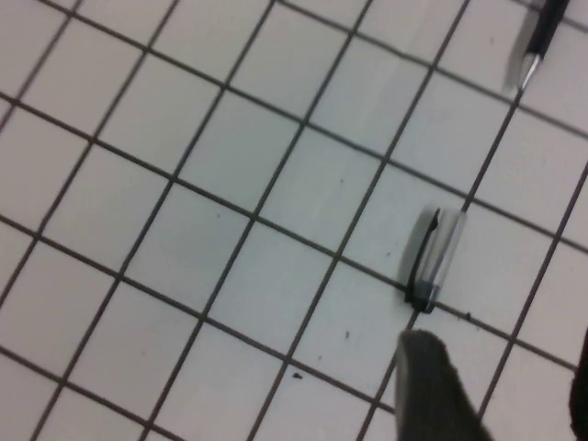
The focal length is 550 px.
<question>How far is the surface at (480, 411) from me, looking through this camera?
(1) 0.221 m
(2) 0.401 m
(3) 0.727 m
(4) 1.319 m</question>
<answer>(1)</answer>
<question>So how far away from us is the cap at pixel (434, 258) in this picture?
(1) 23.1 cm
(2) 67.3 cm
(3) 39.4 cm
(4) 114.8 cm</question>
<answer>(1)</answer>
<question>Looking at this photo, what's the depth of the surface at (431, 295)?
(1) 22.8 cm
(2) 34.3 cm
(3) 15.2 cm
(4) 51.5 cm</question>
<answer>(1)</answer>
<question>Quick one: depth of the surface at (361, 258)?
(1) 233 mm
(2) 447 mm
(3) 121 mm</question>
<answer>(1)</answer>
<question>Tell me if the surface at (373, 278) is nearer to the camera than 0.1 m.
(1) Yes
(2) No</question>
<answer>(2)</answer>
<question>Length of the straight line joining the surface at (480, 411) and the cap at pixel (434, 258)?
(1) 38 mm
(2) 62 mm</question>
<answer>(2)</answer>
